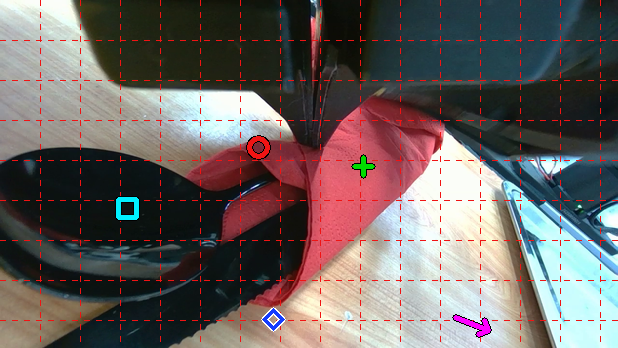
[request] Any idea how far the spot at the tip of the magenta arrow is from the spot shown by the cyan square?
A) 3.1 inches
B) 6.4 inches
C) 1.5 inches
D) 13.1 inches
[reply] B)
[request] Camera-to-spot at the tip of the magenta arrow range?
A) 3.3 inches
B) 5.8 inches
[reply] B)
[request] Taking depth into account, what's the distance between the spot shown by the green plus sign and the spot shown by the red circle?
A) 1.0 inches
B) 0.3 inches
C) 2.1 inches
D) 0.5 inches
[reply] C)
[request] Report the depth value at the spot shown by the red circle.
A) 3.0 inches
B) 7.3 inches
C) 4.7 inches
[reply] C)
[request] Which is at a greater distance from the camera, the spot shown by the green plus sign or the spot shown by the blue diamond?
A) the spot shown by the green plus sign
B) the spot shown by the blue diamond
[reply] A)
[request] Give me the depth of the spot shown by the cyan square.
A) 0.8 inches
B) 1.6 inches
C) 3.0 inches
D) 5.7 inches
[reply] C)
